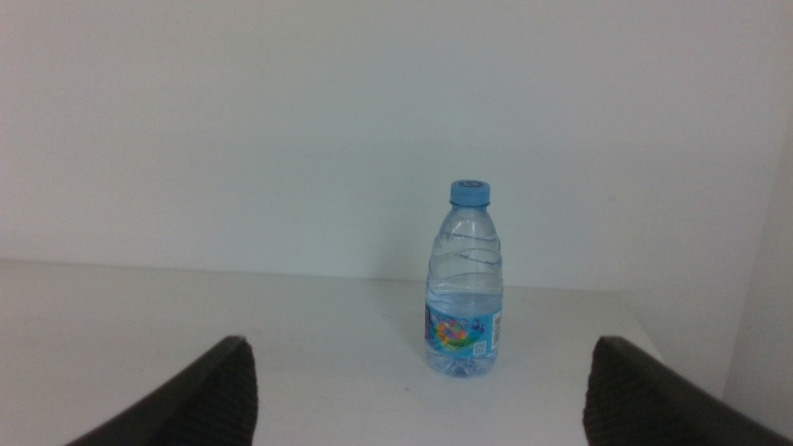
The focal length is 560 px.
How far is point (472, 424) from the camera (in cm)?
43.0
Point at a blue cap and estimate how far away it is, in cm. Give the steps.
Location: (468, 192)
Endpoints: (450, 193), (490, 193)
Apparent span = 490 - 450 = 40 px
Physical span ≈ 3.1 cm
Distance = focal length * physical span / apparent span = 560 * 3.1 / 40 = 43.4 cm
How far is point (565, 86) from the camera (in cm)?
59.0
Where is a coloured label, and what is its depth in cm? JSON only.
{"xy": [462, 333], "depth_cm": 46.5}
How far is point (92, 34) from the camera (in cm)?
61.7
